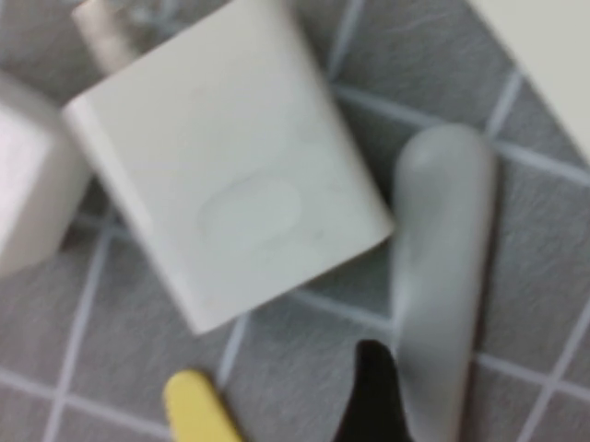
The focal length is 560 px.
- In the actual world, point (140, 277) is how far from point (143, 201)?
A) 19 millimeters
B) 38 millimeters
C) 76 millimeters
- B
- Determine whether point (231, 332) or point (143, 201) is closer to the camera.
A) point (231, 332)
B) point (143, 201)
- B
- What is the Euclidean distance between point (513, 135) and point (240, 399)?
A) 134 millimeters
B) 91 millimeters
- B
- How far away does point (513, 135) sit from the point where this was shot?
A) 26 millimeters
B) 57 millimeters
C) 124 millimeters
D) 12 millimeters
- C
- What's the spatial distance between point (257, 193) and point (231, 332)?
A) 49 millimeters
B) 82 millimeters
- A
